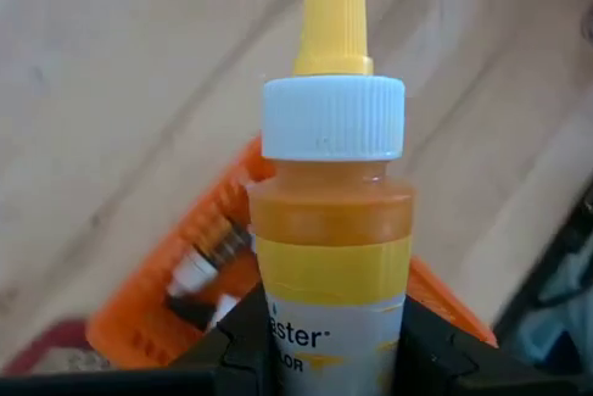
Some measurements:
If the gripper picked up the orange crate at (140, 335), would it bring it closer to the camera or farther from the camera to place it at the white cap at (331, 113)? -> closer
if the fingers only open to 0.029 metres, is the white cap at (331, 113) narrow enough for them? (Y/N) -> Y
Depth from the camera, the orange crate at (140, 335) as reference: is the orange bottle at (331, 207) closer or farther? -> closer
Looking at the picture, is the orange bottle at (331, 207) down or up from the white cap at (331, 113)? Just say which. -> down
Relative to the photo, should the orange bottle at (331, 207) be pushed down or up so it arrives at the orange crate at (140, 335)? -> down
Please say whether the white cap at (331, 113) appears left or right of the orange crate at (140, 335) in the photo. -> right
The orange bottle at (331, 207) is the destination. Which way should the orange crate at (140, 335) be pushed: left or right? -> right
